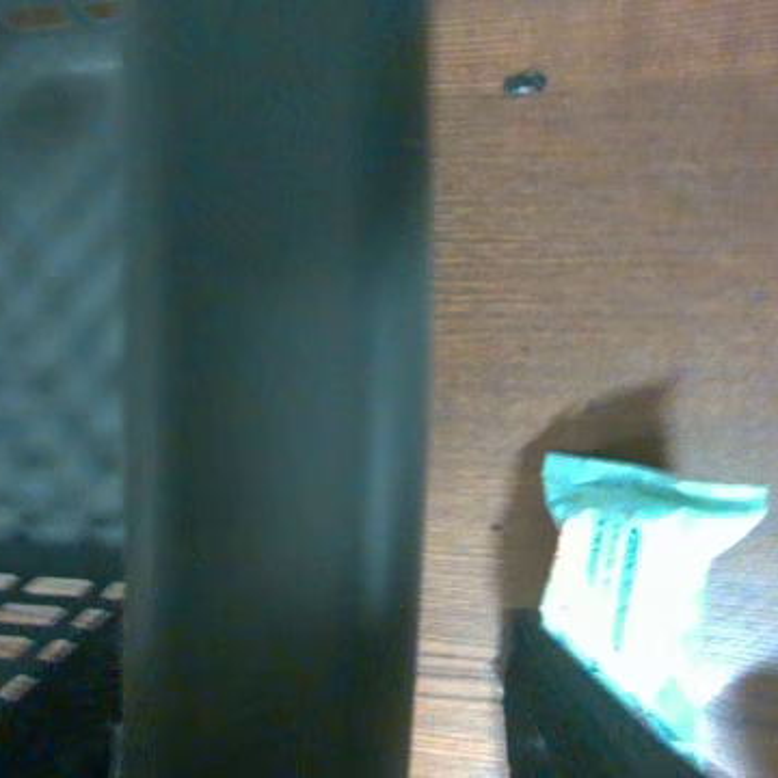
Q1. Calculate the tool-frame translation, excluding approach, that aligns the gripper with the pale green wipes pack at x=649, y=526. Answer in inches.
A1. The in-plane displacement from the gripper axis to the pale green wipes pack at x=649, y=526 amounts to 4.7 inches right and 3.3 inches down.

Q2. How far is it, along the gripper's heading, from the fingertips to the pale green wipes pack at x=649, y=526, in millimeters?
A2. Estimated 144 millimeters.

